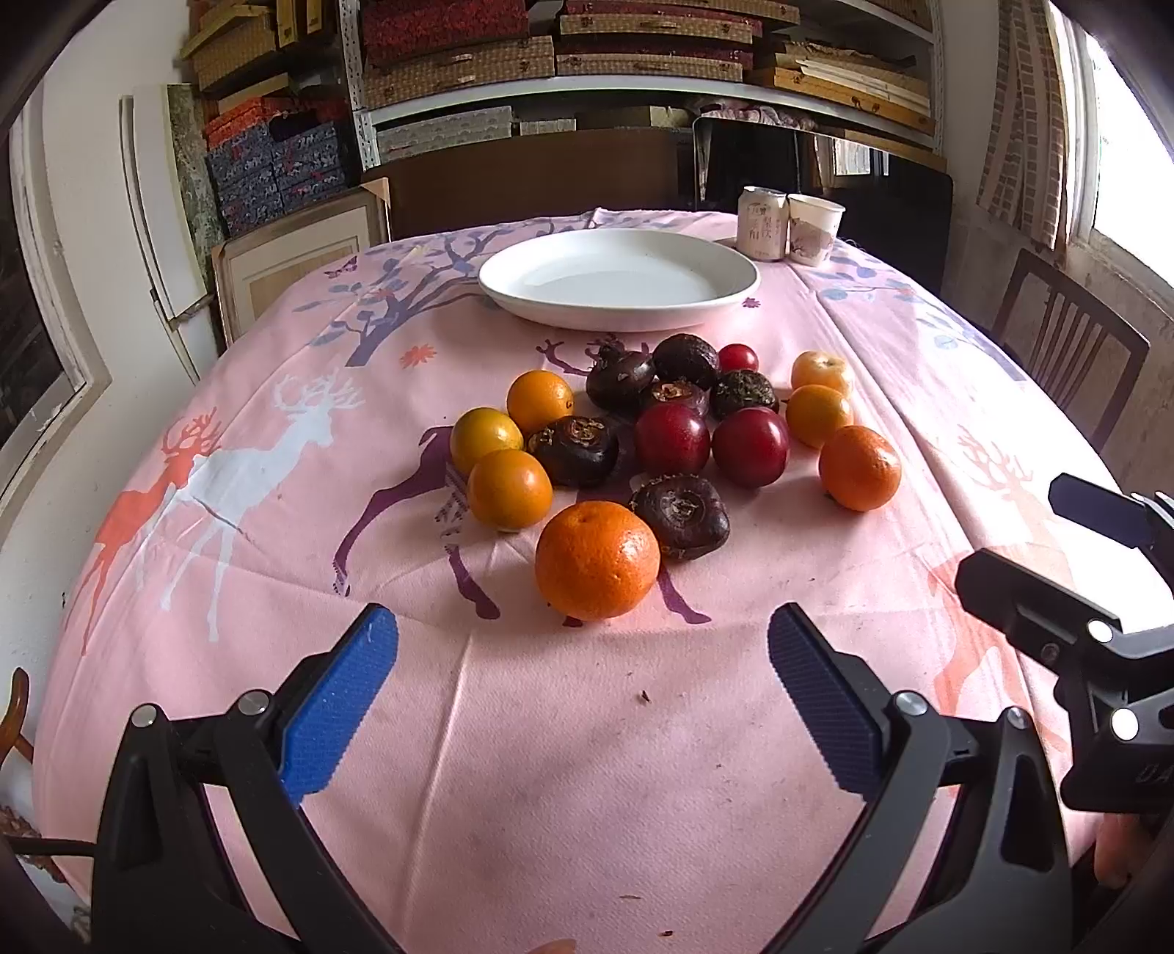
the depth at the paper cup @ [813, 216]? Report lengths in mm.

417

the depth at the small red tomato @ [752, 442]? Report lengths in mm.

201

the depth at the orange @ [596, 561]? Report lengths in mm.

152

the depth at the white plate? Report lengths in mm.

418

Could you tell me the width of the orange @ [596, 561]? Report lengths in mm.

45

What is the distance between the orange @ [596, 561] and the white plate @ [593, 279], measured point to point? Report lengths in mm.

351

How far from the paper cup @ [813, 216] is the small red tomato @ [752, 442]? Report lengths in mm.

417

